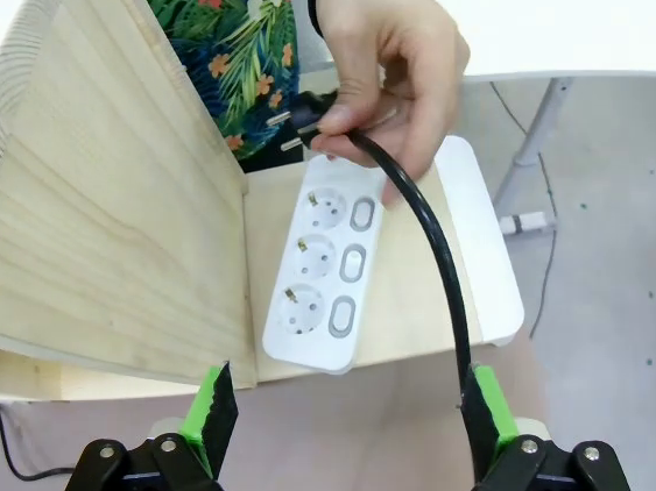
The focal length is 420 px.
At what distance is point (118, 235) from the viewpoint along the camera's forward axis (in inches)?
6.46

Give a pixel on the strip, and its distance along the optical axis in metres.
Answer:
[325, 267], 0.325 metres

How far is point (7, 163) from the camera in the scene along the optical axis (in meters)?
0.10

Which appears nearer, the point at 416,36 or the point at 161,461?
the point at 161,461

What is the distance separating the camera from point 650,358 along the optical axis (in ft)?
3.62

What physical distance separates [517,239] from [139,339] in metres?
1.35

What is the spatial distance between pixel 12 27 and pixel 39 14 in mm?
17

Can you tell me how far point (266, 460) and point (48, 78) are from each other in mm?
354

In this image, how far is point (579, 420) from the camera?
1075mm

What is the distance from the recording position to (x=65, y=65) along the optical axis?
130mm

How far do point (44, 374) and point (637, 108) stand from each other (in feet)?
7.09

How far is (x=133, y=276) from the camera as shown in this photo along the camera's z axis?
172 mm

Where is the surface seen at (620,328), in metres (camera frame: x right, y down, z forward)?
(0.986, 0.273, 1.161)

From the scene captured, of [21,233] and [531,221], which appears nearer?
[21,233]

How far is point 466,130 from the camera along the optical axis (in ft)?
5.01

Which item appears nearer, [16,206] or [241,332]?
[16,206]

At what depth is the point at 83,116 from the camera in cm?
14.3

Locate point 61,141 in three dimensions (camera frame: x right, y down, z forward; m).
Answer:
(-0.096, -0.038, 0.128)
